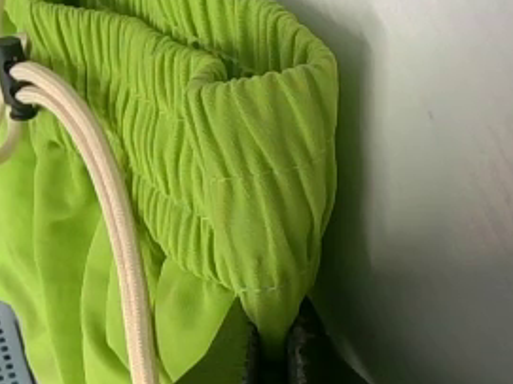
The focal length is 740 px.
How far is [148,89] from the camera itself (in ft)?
0.573

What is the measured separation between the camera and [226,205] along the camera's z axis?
0.133 meters

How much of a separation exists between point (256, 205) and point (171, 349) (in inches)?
2.45

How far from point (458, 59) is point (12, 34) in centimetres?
19.1

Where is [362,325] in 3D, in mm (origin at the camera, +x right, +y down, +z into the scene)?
(20, 26, 140)

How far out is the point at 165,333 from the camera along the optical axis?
0.180 metres

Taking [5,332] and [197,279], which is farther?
[5,332]

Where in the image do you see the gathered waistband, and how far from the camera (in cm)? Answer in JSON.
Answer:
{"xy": [233, 157], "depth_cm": 13.1}

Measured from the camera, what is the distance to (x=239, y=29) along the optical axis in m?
0.149

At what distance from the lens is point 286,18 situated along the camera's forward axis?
0.137m

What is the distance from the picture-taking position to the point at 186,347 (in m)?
0.171

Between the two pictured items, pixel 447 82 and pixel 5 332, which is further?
pixel 5 332

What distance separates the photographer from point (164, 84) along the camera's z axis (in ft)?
0.549

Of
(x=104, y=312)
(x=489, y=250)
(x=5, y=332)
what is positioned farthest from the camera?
(x=5, y=332)

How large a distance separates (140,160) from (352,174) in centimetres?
6.9

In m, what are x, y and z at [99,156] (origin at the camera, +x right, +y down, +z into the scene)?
(-0.040, -0.009, 0.191)

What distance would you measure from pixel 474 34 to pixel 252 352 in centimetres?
5.9

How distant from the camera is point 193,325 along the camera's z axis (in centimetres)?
16.8
